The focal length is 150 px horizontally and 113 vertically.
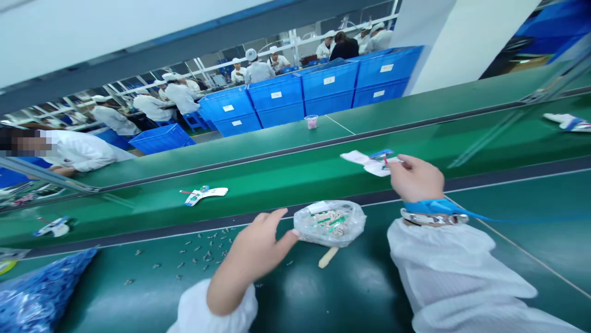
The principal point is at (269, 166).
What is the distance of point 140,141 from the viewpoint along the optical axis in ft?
6.083

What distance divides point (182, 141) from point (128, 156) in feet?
3.015

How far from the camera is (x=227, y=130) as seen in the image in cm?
178.5

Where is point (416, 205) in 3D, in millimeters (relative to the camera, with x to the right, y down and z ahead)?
(217, 76, 215)

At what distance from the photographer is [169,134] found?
6.167ft

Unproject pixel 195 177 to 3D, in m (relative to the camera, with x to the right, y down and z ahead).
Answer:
(-0.372, 0.069, 0.731)

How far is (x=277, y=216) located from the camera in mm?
245

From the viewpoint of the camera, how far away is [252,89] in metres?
1.447

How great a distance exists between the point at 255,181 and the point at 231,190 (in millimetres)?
98

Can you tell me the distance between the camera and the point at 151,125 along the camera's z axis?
587.3 cm

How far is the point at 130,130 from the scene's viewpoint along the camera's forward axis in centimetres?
382.2

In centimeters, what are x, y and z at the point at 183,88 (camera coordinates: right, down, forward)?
(-170.6, -204.9, 288.0)

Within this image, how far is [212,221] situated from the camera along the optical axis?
44.8cm

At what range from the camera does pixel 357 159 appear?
15.96 inches
